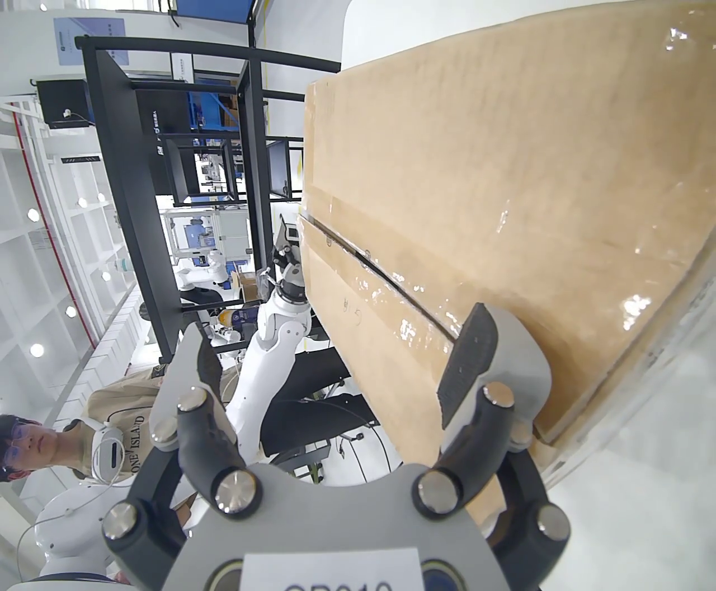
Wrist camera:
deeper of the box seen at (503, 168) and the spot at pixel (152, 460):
box seen at (503, 168)
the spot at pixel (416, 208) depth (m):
0.14
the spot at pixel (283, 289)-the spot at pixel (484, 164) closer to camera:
spot at pixel (484, 164)
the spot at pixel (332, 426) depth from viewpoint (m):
0.92
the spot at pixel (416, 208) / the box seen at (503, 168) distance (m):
0.05
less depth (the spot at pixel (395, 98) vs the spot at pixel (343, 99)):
spot at pixel (395, 98)
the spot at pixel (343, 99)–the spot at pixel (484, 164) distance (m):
0.14
